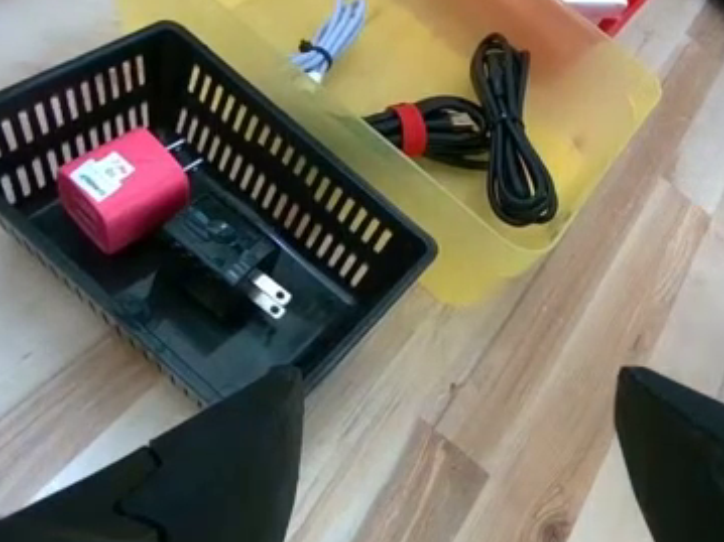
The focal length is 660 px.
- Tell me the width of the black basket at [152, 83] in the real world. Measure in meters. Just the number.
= 0.153
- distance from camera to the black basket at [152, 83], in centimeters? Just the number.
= 28.7
